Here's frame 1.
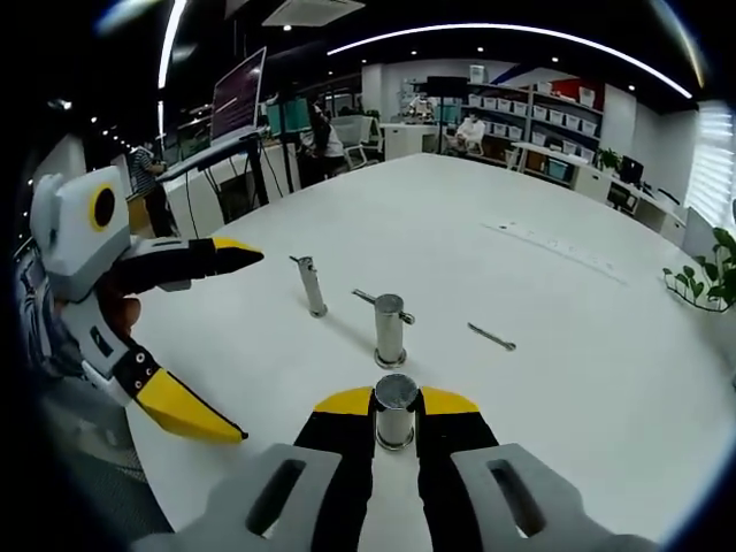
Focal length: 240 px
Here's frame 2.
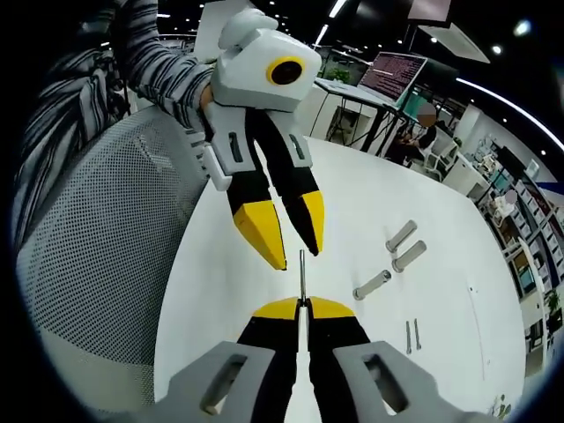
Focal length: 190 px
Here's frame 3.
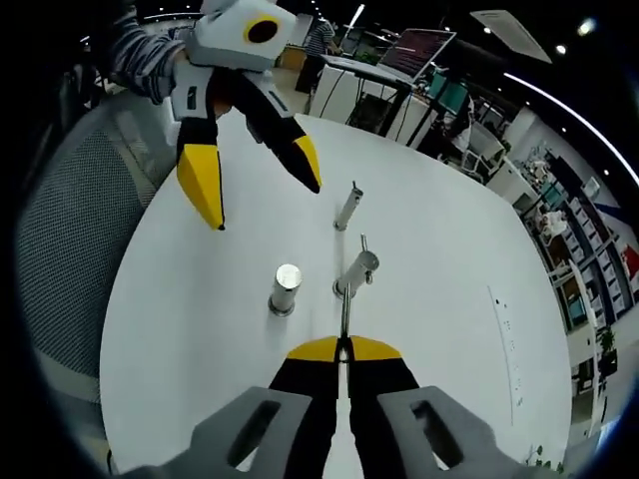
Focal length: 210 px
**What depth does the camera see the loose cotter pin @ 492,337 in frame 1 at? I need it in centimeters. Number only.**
20.5

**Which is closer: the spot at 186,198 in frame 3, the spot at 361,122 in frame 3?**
spot at 186,198 in frame 3

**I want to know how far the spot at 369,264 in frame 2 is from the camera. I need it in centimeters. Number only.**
25.9

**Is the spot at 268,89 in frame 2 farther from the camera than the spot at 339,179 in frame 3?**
No.

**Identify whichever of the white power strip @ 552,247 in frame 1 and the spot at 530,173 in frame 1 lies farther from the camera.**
spot at 530,173 in frame 1

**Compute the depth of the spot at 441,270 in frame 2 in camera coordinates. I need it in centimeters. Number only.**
28.5

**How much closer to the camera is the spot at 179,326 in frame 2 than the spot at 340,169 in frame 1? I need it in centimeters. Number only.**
198.9

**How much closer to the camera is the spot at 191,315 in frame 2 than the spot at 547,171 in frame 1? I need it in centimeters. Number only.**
314.0

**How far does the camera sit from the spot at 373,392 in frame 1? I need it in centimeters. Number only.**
10.7

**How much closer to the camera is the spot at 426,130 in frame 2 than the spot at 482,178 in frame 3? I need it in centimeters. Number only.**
101.7

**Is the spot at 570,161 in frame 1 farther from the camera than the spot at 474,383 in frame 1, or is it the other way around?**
spot at 570,161 in frame 1

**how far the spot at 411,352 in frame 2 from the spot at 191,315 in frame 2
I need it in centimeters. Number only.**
28.5

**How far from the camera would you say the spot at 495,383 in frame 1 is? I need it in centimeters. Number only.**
17.0

